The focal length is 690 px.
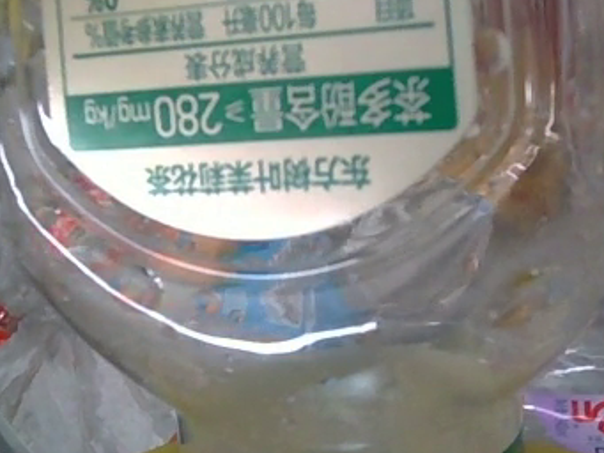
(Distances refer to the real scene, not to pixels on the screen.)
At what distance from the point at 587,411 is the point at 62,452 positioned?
0.311m

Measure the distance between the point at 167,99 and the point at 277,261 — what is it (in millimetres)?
15

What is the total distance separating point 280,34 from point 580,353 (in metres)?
0.221

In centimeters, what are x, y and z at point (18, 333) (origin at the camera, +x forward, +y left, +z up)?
(47.7, 18.9, -7.2)

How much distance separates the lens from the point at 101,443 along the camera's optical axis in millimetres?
403

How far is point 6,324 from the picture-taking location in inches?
17.30

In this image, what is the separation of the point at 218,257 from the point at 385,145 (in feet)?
0.053

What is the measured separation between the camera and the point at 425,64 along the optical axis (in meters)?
0.053

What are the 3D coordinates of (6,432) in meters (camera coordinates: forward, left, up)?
(0.448, 0.186, -0.130)

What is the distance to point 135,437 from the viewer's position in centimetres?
39.2

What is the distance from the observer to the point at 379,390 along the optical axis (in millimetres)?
60

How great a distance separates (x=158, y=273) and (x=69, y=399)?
15.93 inches

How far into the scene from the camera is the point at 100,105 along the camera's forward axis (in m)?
0.055

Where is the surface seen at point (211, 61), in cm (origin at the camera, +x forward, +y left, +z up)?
(5.4, 0.7, 1.3)

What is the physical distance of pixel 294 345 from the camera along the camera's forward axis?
59mm

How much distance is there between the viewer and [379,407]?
6.0cm

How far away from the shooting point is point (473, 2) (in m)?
0.053
